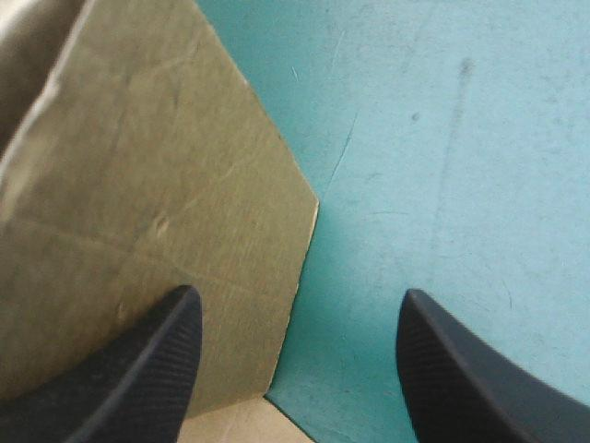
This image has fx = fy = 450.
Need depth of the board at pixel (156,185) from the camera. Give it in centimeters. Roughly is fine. 10 cm.
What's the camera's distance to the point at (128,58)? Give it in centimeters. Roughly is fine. 8 cm.
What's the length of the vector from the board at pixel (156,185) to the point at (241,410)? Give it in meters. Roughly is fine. 0.16 m.
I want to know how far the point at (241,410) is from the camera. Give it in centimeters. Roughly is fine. 23 cm.
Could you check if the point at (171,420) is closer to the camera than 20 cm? Yes.
